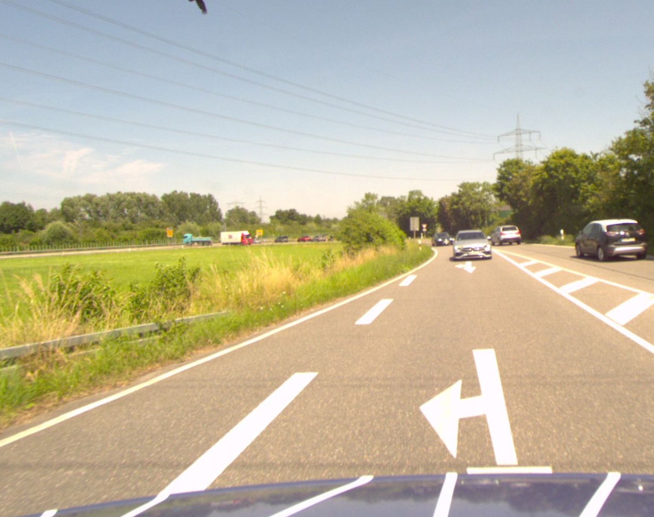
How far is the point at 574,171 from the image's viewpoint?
30.4 meters

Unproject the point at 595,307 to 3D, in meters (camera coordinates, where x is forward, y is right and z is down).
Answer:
(8.64, 5.35, 1.01)

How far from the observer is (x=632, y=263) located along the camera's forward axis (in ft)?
51.5

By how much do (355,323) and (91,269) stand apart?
161 ft

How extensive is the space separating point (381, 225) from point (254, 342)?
24067mm

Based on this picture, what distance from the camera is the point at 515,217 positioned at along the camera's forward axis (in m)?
49.7

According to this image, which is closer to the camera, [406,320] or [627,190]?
[406,320]

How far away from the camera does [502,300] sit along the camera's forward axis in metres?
10.6

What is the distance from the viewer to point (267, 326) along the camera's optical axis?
28.8ft

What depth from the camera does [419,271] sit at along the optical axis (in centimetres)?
1874

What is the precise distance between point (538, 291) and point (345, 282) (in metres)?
5.37

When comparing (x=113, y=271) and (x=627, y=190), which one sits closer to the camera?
(x=627, y=190)

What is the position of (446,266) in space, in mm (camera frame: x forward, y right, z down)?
(20759, 5403, 407)

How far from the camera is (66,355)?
20.5ft

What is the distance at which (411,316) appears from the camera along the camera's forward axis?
9.25m

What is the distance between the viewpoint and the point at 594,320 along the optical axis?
741 centimetres

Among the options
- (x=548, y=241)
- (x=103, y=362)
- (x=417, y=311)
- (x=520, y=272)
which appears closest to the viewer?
(x=103, y=362)

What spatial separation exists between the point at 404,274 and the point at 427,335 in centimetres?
1009

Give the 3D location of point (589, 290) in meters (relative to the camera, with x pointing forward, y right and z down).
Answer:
(10.81, 6.54, 0.84)

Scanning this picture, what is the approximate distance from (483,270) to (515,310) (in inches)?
349

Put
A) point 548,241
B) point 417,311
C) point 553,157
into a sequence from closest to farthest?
point 417,311 → point 548,241 → point 553,157

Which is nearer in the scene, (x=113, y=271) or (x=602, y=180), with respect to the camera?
(x=602, y=180)

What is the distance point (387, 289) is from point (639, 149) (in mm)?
15332
